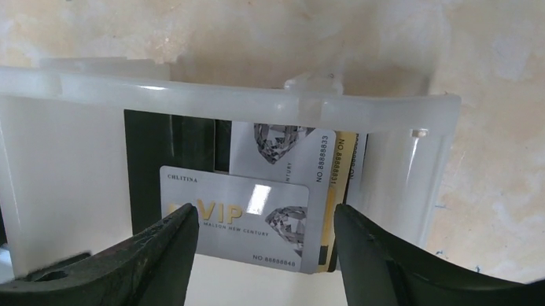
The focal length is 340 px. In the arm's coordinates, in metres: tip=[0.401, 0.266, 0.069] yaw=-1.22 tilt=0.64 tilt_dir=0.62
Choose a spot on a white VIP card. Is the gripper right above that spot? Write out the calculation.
White VIP card: at (252, 209)
Spot straight below the gripper: (281, 184)
Error right in the picture ≈ -0.017 m
Error up in the picture ≈ -0.016 m
Picture right, in the arm's axes = (cos(yaw), sin(yaw)) = (cos(-1.22), sin(-1.22)) = (0.344, -0.939)
Picture up, in the arm's axes = (-sin(yaw), cos(yaw)) = (0.939, 0.344)
Move = error right · picture right + error up · picture up = -0.017 · (0.344, -0.939) + (-0.016) · (0.939, 0.344) = (-0.021, 0.010) m
New position = tip + move = (0.401, 0.266) + (-0.021, 0.010) = (0.380, 0.276) m
Distance to move = √((-0.021)² + 0.010²) = 0.023 m
Lined up (within 0.02 m)? 0.023 ≥ 0.02, so no
